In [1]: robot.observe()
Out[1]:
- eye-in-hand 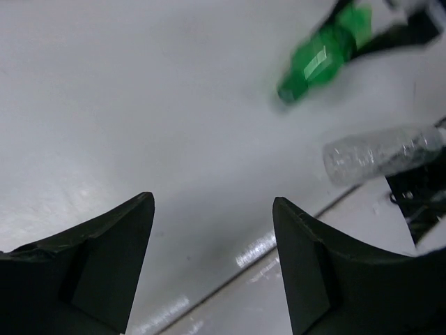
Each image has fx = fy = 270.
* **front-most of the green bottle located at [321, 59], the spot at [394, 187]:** The green bottle located at [321, 59].
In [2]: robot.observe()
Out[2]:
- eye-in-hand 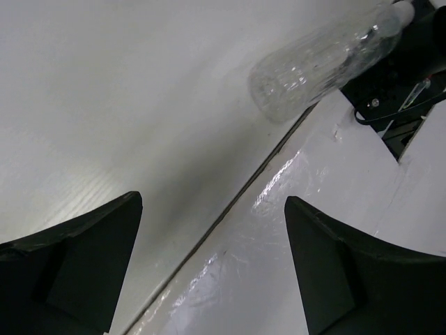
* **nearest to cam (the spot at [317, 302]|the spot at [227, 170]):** The spot at [317, 302].
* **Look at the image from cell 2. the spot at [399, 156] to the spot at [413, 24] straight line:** 152mm.
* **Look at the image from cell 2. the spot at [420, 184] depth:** 345mm.
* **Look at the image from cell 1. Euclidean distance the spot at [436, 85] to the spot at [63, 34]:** 591mm.
